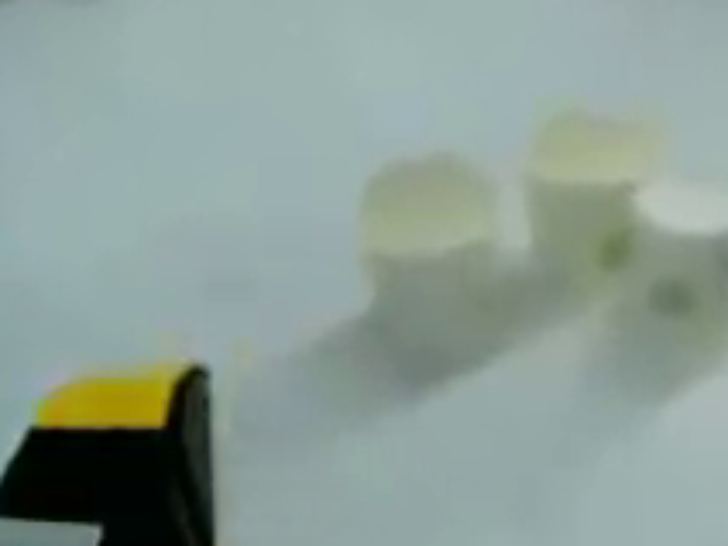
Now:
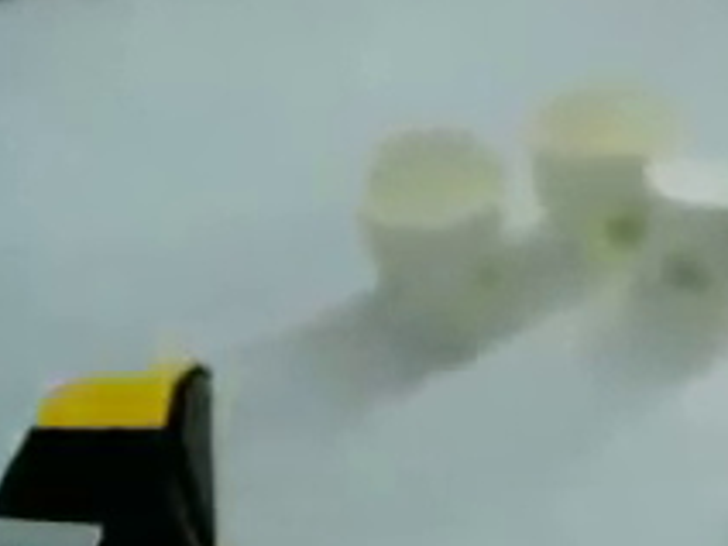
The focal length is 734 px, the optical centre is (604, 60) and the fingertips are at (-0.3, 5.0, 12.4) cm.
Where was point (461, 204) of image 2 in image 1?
[455, 228]
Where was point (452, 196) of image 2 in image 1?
[445, 219]
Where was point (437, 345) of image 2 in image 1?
[433, 363]
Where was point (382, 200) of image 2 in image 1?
[377, 223]
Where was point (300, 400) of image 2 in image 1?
[298, 411]
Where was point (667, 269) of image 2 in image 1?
[655, 292]
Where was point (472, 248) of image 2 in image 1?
[464, 271]
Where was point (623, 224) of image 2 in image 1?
[612, 249]
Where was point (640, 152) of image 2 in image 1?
[629, 177]
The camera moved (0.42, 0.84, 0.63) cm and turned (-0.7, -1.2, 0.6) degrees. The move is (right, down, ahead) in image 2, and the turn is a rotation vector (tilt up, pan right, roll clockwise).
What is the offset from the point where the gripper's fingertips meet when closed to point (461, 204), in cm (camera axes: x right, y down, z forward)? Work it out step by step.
Match in image 1: (455, 228)
Lens distortion: too large to triangulate
Estimated depth: about 28.7 cm
Right of the camera: about -5.8 cm
Down from the camera: about 5.8 cm
Offset = (right, down, depth) - fingertips = (-5.8, 5.8, 28.7) - (-0.3, 5.0, 12.4) = (-5.5, 0.8, 16.3) cm
If I closed now, would that point be between the fingertips? no
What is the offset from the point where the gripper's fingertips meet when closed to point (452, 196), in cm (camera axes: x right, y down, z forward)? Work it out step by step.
Match in image 1: (445, 219)
Lens distortion: too large to triangulate
Estimated depth: about 29.2 cm
Right of the camera: about -6.2 cm
Down from the camera: about 5.6 cm
Offset = (right, down, depth) - fingertips = (-6.2, 5.6, 29.2) - (-0.3, 5.0, 12.4) = (-5.9, 0.6, 16.8) cm
If I closed now, would that point be between the fingertips? no
